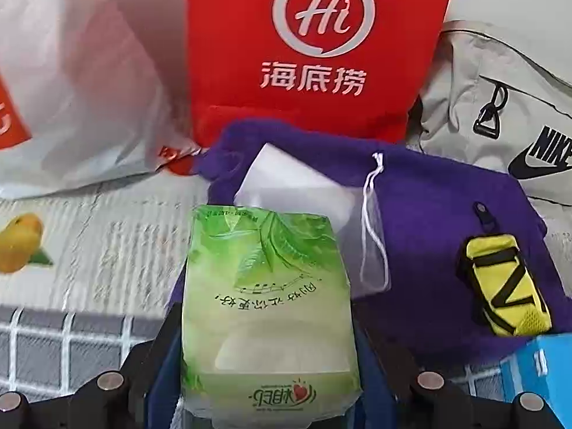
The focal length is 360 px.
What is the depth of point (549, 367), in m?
0.18
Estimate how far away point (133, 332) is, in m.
0.22
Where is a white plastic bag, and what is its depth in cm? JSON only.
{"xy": [37, 87], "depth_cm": 19.0}
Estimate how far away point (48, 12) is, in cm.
16.1
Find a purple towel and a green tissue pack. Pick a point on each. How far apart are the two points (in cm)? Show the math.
Purple towel: pixel (428, 195), depth ≈ 34.9 cm
Green tissue pack: pixel (267, 324), depth ≈ 10.3 cm
Gap across the image ≈ 17.7 cm
Depth gap = 34.9 - 10.3 = 24.6 cm
Total distance = sqrt(gap across the image^2 + depth gap^2) = sqrt(17.7^2 + 24.6^2) = 30.3 cm
